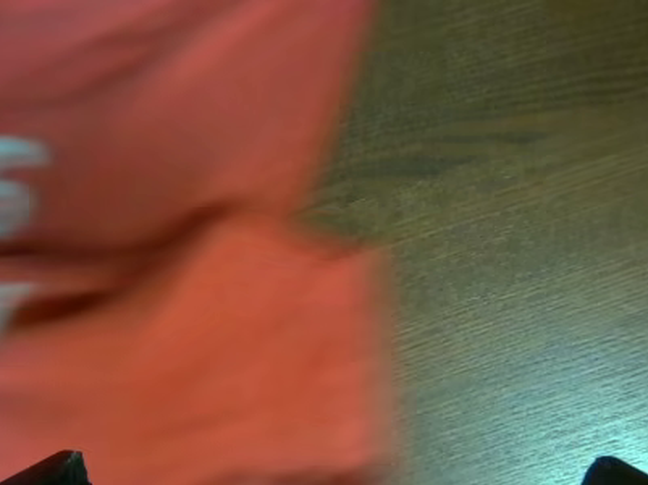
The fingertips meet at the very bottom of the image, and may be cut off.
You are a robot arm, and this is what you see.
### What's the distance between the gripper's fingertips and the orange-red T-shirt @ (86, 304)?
19.9 centimeters

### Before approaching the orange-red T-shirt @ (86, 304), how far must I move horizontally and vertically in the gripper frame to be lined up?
12.0 centimeters left / 4.0 centimeters down

